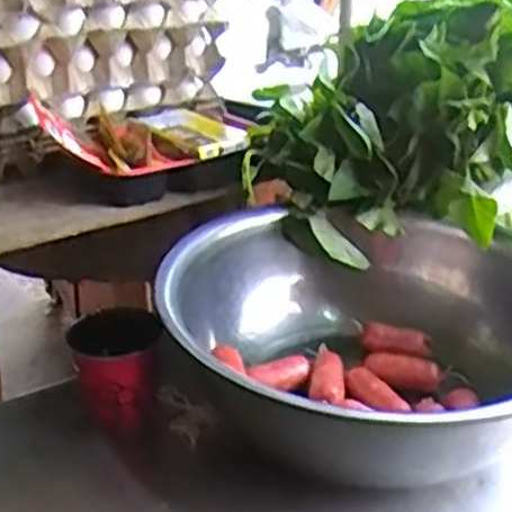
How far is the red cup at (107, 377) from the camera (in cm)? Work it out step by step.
Endpoints: (116, 307), (117, 431)
Real size ≈ 10.8 cm
Apparent size = √((117 - 116)² + (431 - 307)²) = 124 px
Focal length ≈ 840 px
Distance = focal length · real size / apparent size = 840 · 10.8 / 124 = 73.2 cm
